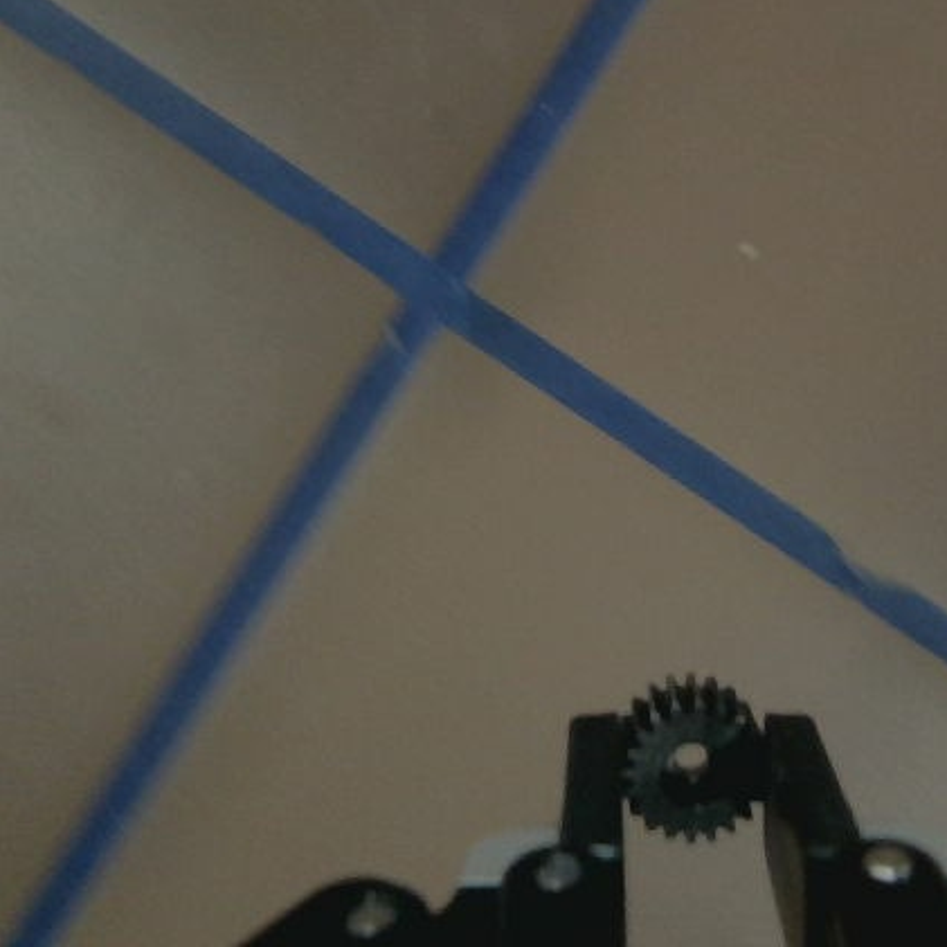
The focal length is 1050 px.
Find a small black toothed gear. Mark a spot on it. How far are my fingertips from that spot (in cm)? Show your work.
Where the fingertips would meet: pixel (691, 787), depth ≈ 16.0 cm
Small black toothed gear: pixel (691, 795), depth ≈ 14.8 cm
Forward = object depth - fingertip depth = 14.8 - 16.0 = -1.2 cm
Right of the fingertips ≈ -0.1 cm
Down from the fingertips ≈ -0.3 cm
Distance = √(forward² + right² + down²) = √((-1.2)² + (-0.1)² + (-0.3)²) = 1.2 cm
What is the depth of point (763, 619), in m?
0.249
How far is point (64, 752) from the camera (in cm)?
24.7
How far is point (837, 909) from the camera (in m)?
0.108
